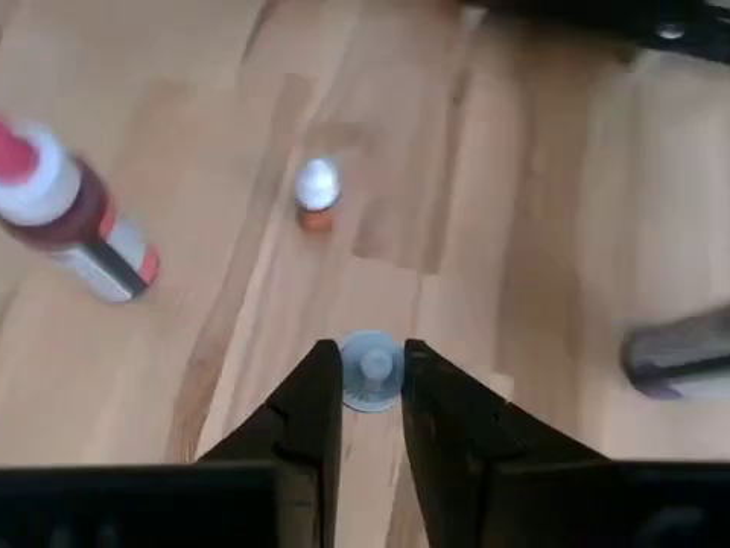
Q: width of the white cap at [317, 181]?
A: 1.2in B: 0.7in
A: B: 0.7in
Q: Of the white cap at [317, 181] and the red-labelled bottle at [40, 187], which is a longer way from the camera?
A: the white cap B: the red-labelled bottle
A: A: the white cap
